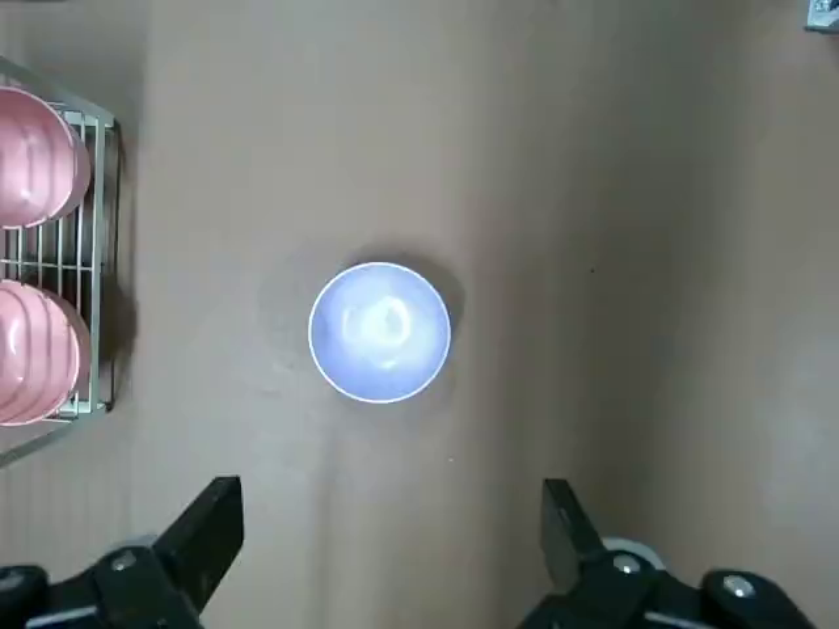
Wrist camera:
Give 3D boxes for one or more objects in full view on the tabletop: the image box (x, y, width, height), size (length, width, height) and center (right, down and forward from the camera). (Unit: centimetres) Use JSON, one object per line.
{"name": "blue bowl", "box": [308, 262, 143, 142], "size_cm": [13.8, 13.8, 3.7], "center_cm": [-4.1, 1.8, 52.6]}

